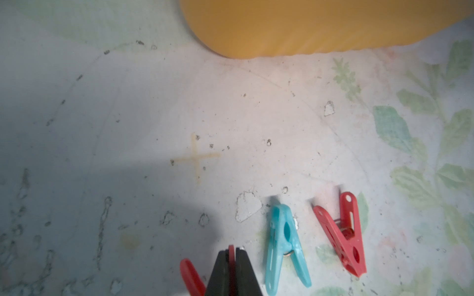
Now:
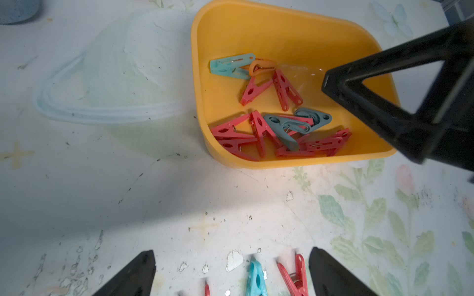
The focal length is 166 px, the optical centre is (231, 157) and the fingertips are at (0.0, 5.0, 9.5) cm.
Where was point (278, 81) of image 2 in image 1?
out of view
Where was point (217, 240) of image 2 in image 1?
[219, 178]
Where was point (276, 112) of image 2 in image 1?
out of view
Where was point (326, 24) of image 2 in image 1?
out of view
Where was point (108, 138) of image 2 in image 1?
[12, 16]
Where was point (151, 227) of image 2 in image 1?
[109, 161]
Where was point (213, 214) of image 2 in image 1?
[209, 138]
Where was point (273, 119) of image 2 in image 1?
out of view
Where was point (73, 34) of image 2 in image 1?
out of view
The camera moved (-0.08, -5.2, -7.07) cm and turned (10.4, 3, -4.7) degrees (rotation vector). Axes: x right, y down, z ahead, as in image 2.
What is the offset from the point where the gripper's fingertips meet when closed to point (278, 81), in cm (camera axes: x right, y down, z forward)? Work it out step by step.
Match in image 1: out of view, so can't triangulate
Depth ≈ 23.4 cm
Right of the camera ≈ 6.5 cm
Down from the camera ≈ -10.1 cm
From the fingertips = (right, down, depth) − fingertips = (6.5, -10.1, 23.4) − (0.0, 5.0, 9.5) = (6.5, -15.1, 13.9) cm
Would the fingertips close on that exact spot? no
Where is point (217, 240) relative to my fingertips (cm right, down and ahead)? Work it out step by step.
Match in image 1: (219, 178)
Lens distortion: small, but non-square pixels can throw off triangulation
Depth ≈ 18.2 cm
Right of the camera ≈ -1.5 cm
Down from the camera ≈ 8.5 cm
From the fingertips = (right, down, depth) − fingertips = (-1.5, 8.5, 18.2) − (0.0, 5.0, 9.5) = (-1.5, 3.5, 8.7) cm
Would the fingertips close on that exact spot? no
